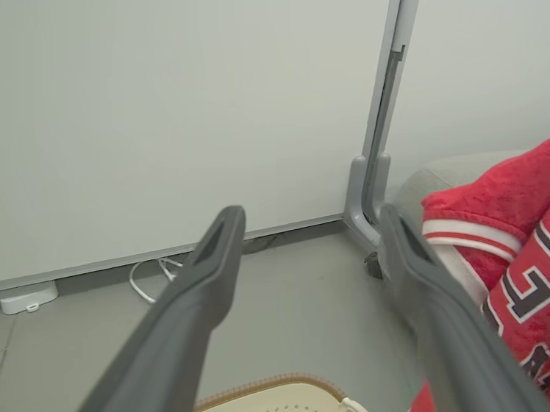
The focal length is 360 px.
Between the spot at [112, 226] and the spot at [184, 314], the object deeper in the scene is the spot at [112, 226].
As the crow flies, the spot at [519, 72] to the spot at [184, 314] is 115.1 centimetres.
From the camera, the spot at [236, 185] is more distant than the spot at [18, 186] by 14.9 centimetres.
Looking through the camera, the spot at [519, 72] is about 89.9 centimetres away.
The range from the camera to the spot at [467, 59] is 82.3 centimetres.
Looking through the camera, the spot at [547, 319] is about 17.7 centimetres away.
